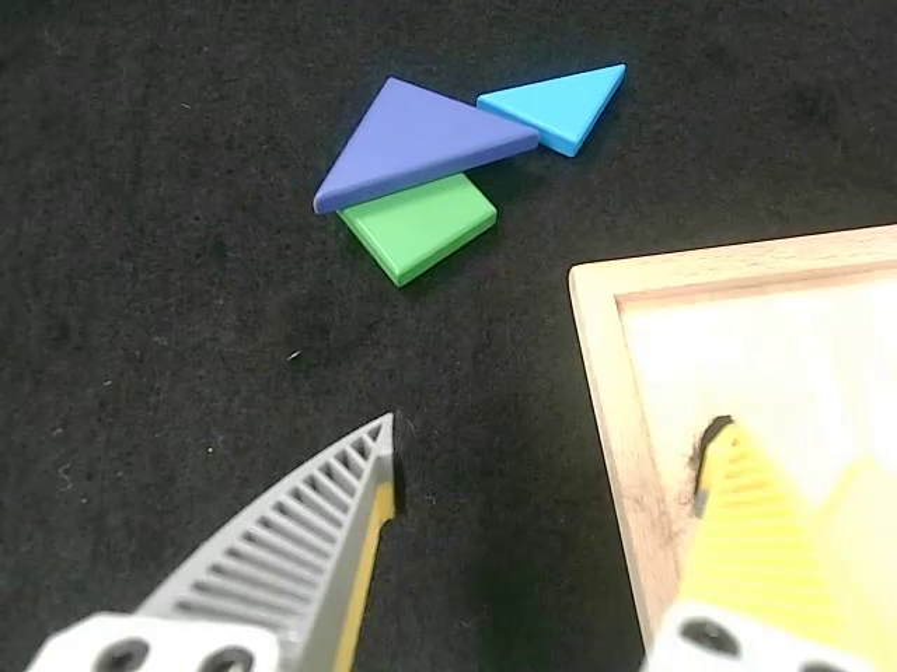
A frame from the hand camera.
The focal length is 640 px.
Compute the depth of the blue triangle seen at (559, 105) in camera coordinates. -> 7.4 in
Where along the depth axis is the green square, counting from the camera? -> 6.9 in
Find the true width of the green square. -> 0.9 in
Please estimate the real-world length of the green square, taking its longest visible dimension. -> 1.4 in
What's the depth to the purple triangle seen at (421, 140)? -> 6.9 in
